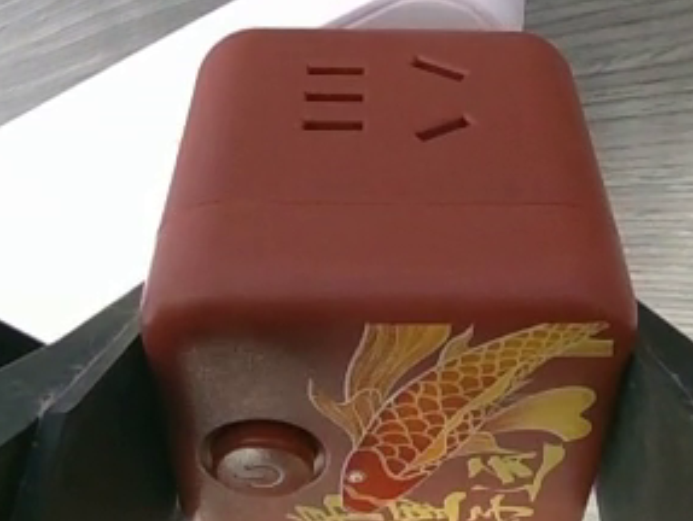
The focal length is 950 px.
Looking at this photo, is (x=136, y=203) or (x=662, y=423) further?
(x=136, y=203)

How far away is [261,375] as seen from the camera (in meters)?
0.107

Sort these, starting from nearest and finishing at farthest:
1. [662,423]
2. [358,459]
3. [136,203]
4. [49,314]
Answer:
[662,423] < [358,459] < [136,203] < [49,314]

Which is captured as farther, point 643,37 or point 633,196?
point 633,196

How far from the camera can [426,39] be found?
5.19 inches

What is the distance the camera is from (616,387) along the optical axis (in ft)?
0.351

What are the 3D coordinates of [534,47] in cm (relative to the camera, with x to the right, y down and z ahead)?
(2.7, -3.0, 13.1)

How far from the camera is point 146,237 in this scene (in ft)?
0.585

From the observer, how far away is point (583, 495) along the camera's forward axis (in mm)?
121

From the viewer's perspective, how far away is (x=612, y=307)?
0.329 feet

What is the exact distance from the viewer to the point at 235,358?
10.5cm

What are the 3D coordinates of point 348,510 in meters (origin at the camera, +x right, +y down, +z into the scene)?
(0.001, 0.032, 0.124)

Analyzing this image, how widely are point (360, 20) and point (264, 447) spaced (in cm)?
6.9

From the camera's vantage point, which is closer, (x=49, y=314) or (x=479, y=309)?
(x=479, y=309)

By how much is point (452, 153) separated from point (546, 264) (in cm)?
2.0

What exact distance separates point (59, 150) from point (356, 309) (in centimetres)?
10.8

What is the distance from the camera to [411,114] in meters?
0.119

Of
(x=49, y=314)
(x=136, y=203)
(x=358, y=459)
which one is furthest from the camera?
(x=49, y=314)

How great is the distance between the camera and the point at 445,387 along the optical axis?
0.350ft

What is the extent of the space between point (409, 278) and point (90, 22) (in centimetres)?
30.9

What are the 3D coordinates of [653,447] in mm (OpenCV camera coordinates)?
(31, 19, 94)

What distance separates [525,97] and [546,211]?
22mm
